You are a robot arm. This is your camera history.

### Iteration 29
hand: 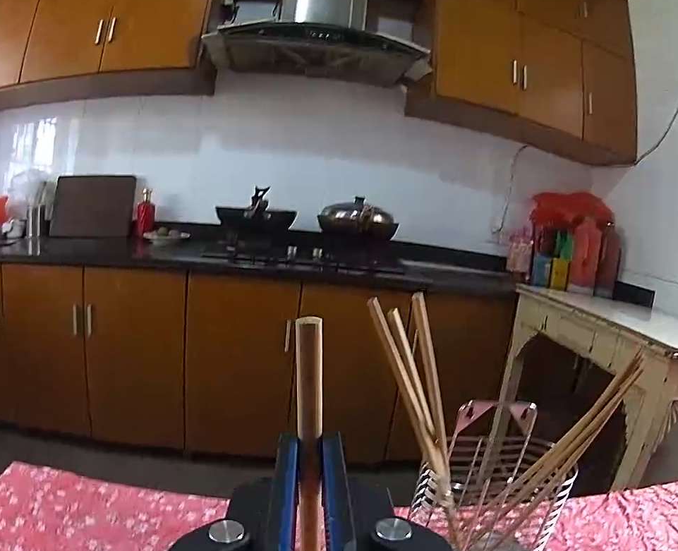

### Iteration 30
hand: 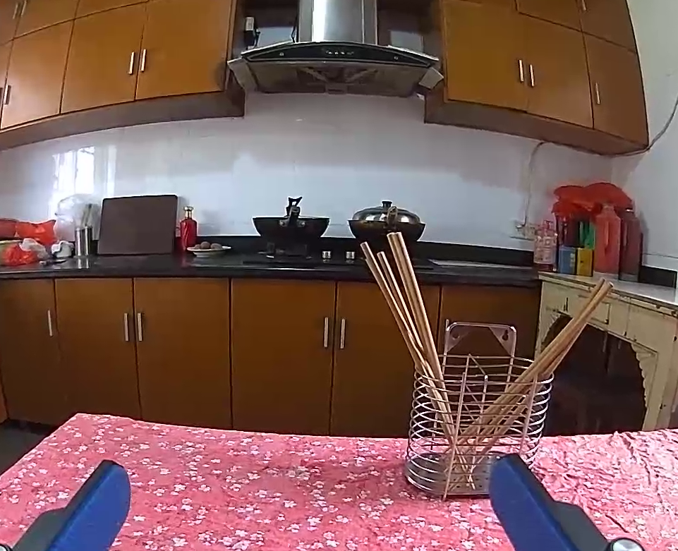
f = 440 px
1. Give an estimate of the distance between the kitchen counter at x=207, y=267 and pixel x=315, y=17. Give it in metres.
Just about 1.18 m.
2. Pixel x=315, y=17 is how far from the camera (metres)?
Roughly 1.67 m from the viewpoint.
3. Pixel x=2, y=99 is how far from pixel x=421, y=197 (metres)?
About 2.18 m, straight-line.
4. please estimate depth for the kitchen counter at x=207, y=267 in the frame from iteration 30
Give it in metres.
About 1.51 m from the camera.
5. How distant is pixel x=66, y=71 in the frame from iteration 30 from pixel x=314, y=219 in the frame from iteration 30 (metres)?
roughly 1.39 m
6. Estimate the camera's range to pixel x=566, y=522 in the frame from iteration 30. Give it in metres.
It's roughly 0.08 m from the lens.
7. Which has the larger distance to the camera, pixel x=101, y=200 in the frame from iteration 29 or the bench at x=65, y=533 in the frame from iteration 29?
Pixel x=101, y=200 in the frame from iteration 29 is further.
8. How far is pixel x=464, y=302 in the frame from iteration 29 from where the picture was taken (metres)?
It's about 1.48 m away.
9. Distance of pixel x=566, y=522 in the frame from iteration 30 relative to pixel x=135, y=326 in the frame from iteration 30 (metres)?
The distance is about 1.64 m.
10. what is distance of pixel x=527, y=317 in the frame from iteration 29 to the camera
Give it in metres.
Somewhere near 1.39 m.
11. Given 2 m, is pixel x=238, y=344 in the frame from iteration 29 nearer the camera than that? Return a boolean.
True
